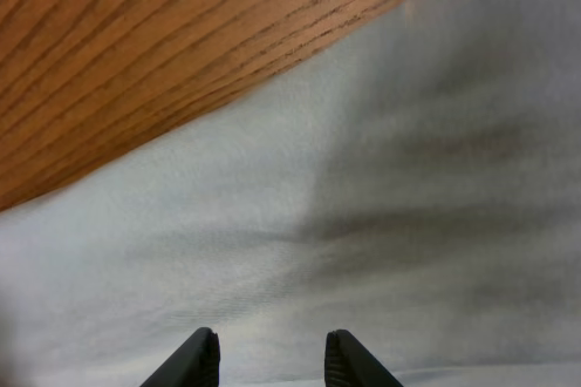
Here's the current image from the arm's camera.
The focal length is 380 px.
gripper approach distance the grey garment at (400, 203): 0.065 m
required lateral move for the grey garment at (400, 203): right
